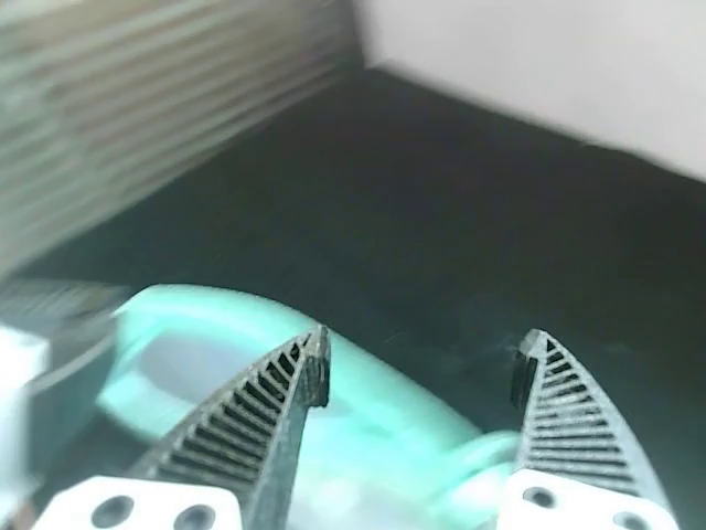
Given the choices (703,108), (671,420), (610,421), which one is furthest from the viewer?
(703,108)

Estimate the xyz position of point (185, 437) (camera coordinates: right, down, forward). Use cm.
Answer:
(-2.9, 3.3, 9.1)

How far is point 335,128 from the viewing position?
2.103ft

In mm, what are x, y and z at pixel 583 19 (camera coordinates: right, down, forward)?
(235, -237, 500)

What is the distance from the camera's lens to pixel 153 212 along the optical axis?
59.7cm

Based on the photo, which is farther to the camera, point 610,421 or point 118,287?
point 118,287

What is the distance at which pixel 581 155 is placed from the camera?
0.53 metres

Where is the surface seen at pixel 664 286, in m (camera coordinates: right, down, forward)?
(0.252, 0.023, 0.399)

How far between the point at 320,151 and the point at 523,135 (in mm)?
236

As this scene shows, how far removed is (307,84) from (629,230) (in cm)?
46.7

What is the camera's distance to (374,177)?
0.56 meters

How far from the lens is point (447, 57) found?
66.5cm

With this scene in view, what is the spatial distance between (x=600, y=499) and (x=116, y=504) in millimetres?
72

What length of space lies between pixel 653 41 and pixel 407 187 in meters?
0.26

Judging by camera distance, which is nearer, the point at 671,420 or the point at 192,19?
the point at 671,420

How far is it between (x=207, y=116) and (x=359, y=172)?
0.23 m

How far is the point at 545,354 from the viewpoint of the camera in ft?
0.38

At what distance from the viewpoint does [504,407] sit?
1.167 ft

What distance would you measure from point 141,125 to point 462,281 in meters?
0.43

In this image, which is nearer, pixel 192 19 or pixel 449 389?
pixel 449 389

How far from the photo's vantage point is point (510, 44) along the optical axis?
586 millimetres

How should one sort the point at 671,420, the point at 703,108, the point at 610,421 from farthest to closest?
the point at 703,108, the point at 671,420, the point at 610,421

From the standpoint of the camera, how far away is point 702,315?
37.6 centimetres
